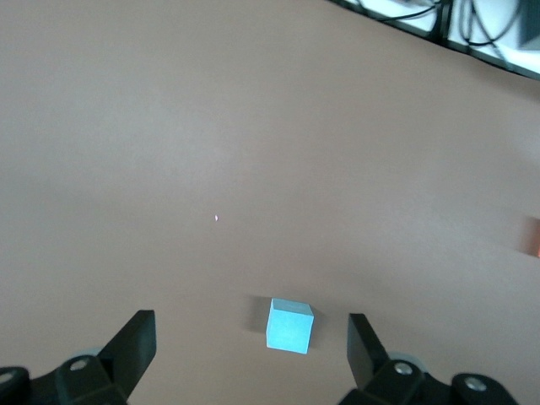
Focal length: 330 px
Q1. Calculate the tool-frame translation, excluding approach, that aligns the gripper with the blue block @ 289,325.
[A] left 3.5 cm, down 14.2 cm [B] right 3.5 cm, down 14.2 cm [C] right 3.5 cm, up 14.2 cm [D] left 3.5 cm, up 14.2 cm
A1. [B]

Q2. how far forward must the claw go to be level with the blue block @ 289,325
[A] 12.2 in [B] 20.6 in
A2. [A]

